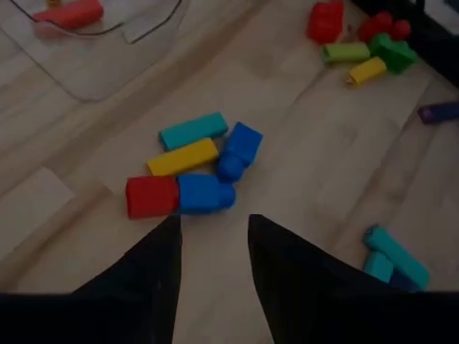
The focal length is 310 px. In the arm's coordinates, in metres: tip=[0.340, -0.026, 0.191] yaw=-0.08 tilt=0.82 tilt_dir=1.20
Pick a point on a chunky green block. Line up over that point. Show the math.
Chunky green block: at (183, 134)
Going straight down, the gripper lands at: (137, 280)
Error right in the image ~ 0.034 m
Error up in the image ~ 0.146 m
Image right, in the arm's axes = (cos(yaw), sin(yaw)) = (cos(-0.08), sin(-0.08)) = (0.997, -0.080)
Image up, in the arm's axes = (-sin(yaw), cos(yaw)) = (0.080, 0.997)
Move = error right * image right + error up * image up = 0.034 * (0.997, -0.080) + 0.146 * (0.080, 0.997) = (0.046, 0.143) m
Goal = tip + move = (0.340, -0.026) + (0.046, 0.143) = (0.386, 0.117) m
Distance to move = sqrt(0.046**2 + 0.143**2) = 0.150 m
Lined up already (within 0.02 m)? 0.150 >= 0.02, so no
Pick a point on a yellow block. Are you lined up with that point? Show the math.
Yellow block: at (189, 157)
Going straight down, the gripper lands at: (137, 280)
Error right in the image ~ 0.042 m
Error up in the image ~ 0.120 m
Image right, in the arm's axes = (cos(yaw), sin(yaw)) = (cos(-0.08), sin(-0.08)) = (0.997, -0.080)
Image up, in the arm's axes = (-sin(yaw), cos(yaw)) = (0.080, 0.997)
Move = error right * image right + error up * image up = 0.042 * (0.997, -0.080) + 0.120 * (0.080, 0.997) = (0.051, 0.116) m
Goal = tip + move = (0.340, -0.026) + (0.051, 0.116) = (0.391, 0.090) m
Distance to move = sqrt(0.051**2 + 0.116**2) = 0.127 m
Lined up (within 0.02 m)? 0.127 >= 0.02, so no
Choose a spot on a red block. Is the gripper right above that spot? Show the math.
Red block: at (151, 191)
Going straight down, the gripper lands at: (137, 280)
Error right in the image ~ 0.002 m
Error up in the image ~ 0.073 m
Image right, in the arm's axes = (cos(yaw), sin(yaw)) = (cos(-0.08), sin(-0.08)) = (0.997, -0.080)
Image up, in the arm's axes = (-sin(yaw), cos(yaw)) = (0.080, 0.997)
Move = error right * image right + error up * image up = 0.002 * (0.997, -0.080) + 0.073 * (0.080, 0.997) = (0.008, 0.073) m
Goal = tip + move = (0.340, -0.026) + (0.008, 0.073) = (0.348, 0.047) m
Distance to move = sqrt(0.008**2 + 0.073**2) = 0.073 m
Lined up (within 0.02 m)? 0.073 >= 0.02, so no
